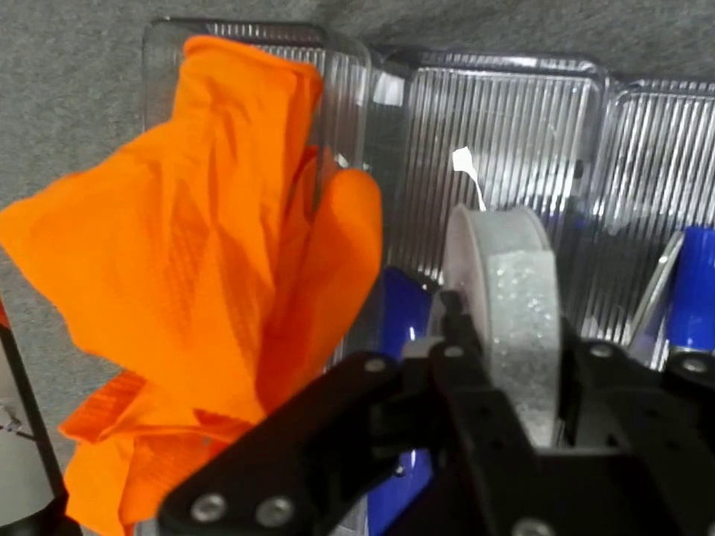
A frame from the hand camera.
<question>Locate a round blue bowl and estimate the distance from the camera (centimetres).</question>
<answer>Not visible.</answer>
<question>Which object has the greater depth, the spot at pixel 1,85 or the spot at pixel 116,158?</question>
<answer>spot at pixel 1,85</answer>
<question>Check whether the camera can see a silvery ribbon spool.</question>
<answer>Yes.</answer>
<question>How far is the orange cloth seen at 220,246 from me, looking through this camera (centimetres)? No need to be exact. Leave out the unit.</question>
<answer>15</answer>
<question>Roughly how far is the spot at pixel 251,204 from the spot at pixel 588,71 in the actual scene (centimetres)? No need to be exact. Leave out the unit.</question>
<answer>13</answer>
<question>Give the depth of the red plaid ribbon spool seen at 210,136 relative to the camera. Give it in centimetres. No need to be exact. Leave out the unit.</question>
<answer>No red plaid ribbon spool in this image.</answer>
